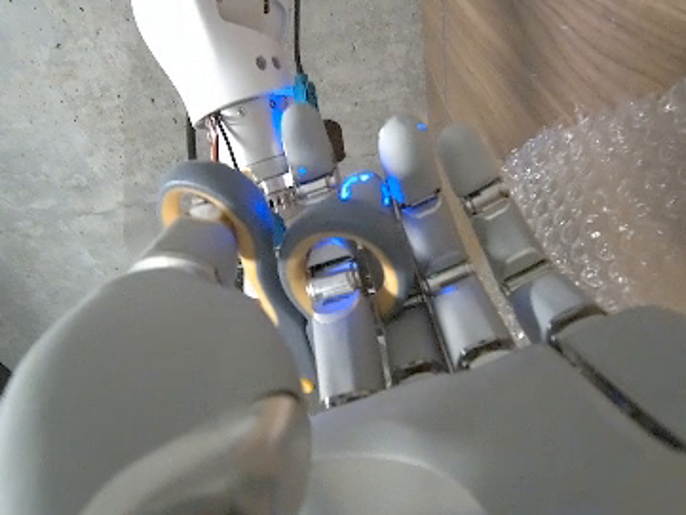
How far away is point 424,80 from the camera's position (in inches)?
35.66

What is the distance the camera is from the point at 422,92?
0.924 meters

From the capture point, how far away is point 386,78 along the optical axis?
35.55 inches

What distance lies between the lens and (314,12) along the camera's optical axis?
82.0 cm

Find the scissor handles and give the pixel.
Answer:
[297,267]

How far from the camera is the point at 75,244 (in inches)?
44.96

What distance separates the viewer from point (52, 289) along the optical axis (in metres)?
1.242

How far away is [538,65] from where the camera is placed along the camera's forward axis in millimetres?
316

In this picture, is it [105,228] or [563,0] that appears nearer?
[563,0]

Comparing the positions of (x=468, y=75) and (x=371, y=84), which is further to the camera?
(x=371, y=84)

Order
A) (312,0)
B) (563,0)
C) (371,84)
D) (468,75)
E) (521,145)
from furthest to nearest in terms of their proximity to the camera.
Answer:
(371,84) > (312,0) > (468,75) > (521,145) > (563,0)

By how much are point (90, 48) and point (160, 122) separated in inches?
6.87

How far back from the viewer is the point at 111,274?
121.1 centimetres

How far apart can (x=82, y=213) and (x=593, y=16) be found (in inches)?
46.06

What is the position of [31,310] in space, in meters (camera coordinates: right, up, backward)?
(-0.972, -0.153, -1.295)

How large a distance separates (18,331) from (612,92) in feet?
5.473

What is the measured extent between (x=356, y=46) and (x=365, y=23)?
0.042 m

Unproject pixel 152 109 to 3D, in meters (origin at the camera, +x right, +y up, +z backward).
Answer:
(-0.415, 0.296, -0.920)
